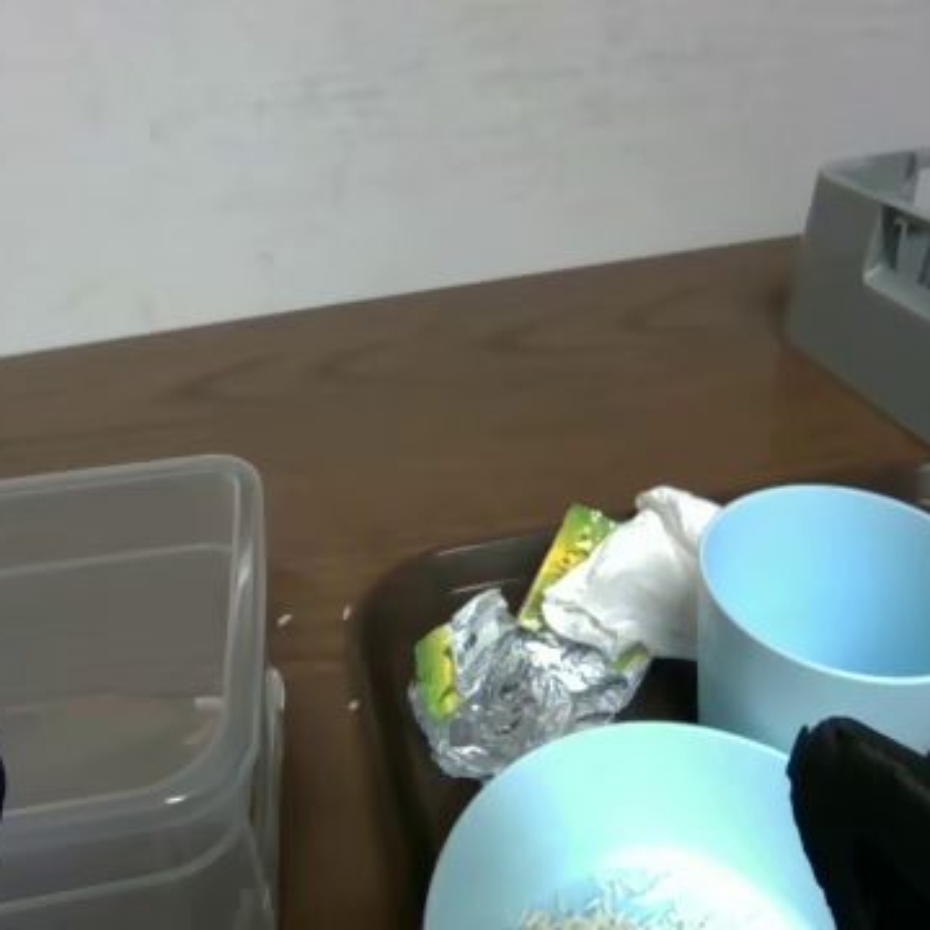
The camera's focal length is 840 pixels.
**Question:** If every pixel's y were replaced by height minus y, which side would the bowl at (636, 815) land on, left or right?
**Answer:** Right

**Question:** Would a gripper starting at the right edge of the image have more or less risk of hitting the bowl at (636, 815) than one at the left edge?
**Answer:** More

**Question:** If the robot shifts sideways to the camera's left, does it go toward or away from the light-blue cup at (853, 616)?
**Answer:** Away from

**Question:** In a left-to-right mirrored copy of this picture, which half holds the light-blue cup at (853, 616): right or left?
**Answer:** Left

